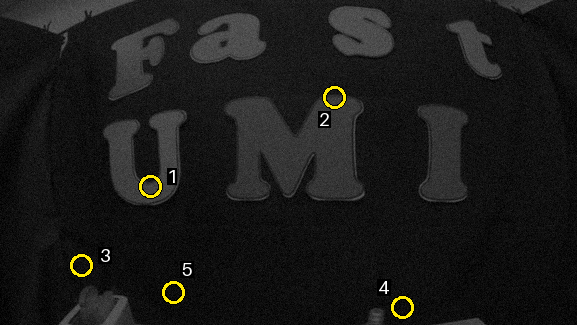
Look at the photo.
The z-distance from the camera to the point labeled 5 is 74.8 cm.
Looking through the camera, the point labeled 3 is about 76.9 cm away.
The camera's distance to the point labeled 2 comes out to 72.9 cm.
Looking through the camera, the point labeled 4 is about 67.5 cm away.
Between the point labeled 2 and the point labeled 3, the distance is 98.6 cm.
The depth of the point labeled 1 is 77.5 cm.
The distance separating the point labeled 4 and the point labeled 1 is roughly 81.0 cm.
